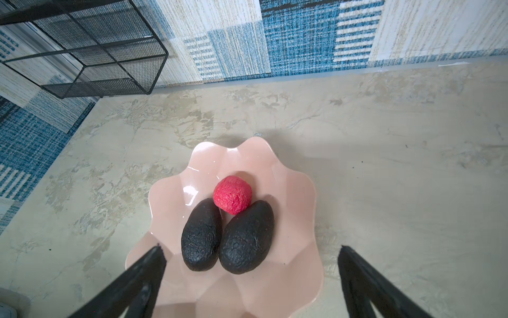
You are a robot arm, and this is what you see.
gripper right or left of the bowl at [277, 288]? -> left
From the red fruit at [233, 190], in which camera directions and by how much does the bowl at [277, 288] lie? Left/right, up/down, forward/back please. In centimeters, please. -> right: 5.4 cm, down: 9.7 cm and back: 4.3 cm
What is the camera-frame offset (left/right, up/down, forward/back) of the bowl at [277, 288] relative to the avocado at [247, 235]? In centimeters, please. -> right: 3.4 cm, down: 5.2 cm and back: 1.0 cm
